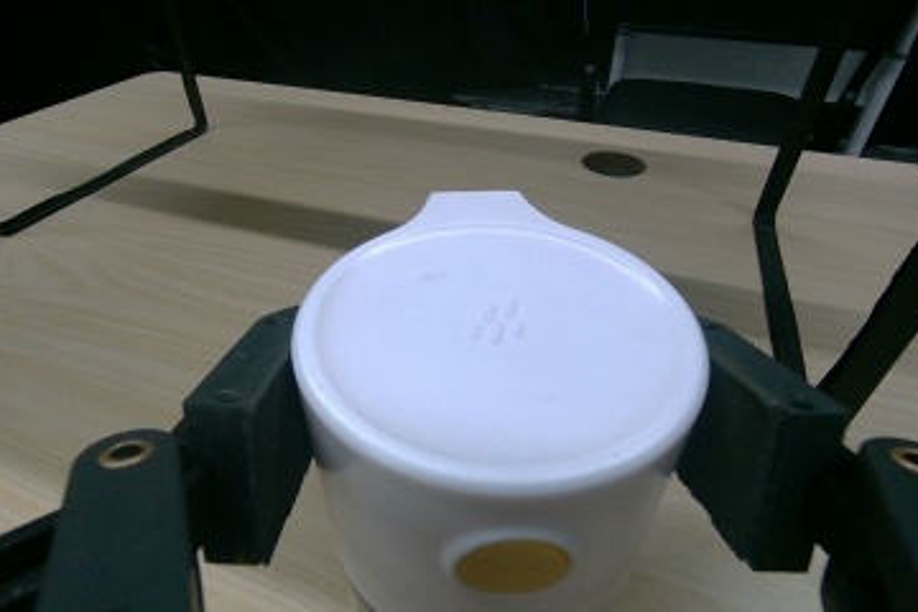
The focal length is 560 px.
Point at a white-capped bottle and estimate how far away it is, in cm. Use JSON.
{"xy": [501, 422], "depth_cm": 6.6}
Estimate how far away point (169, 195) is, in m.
0.389
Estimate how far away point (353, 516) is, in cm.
7.6
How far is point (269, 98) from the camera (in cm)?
57.3
